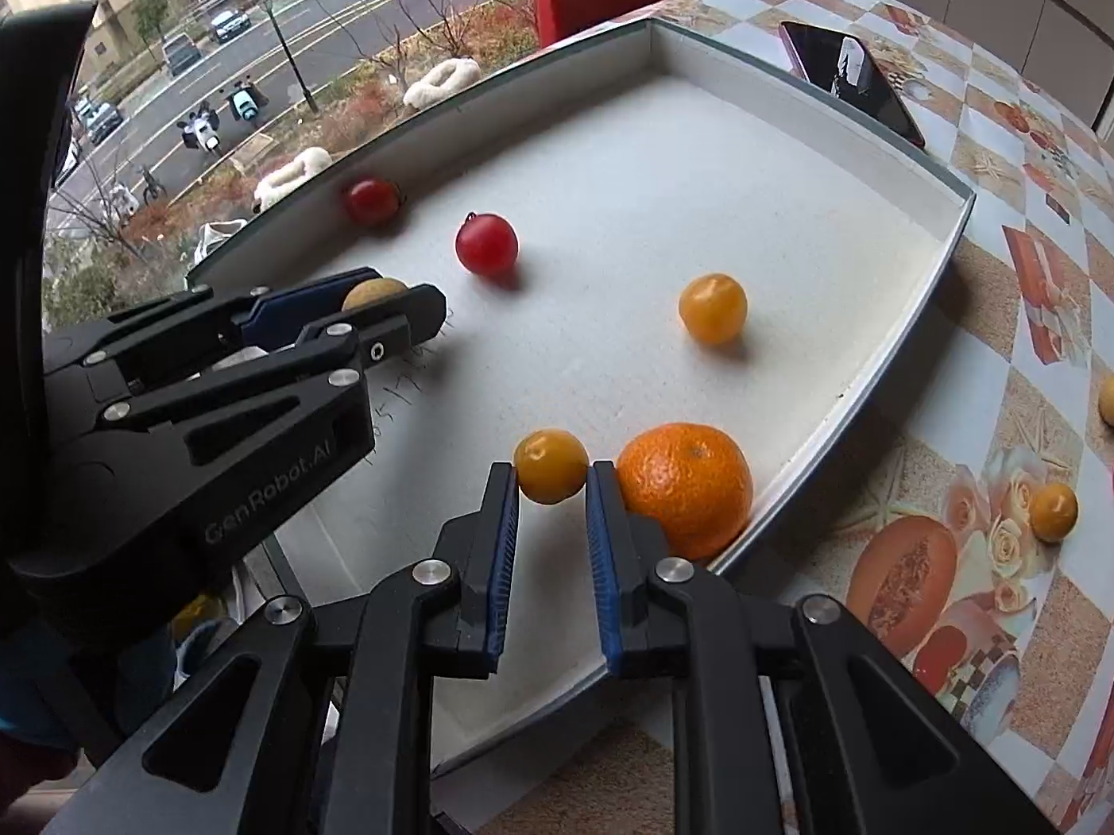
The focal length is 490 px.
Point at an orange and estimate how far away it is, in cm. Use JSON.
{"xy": [685, 489], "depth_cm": 10.6}
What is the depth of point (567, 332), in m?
0.169
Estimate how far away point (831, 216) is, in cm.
18.7
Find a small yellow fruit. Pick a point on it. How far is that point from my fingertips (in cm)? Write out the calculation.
Where the fingertips would meet: pixel (553, 490), depth ≈ 12.9 cm
Small yellow fruit: pixel (551, 465), depth ≈ 11.5 cm
Ahead = object depth - fingertip depth = 11.5 - 12.9 = -1.4 cm
Right of the fingertips ≈ 0.0 cm
Down from the fingertips ≈ -1.0 cm
Straight-line distance = √(ahead² + right² + down²) = √((-1.4)² + 0.0² + (-1.0)²) = 1.7 cm
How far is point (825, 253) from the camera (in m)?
0.177
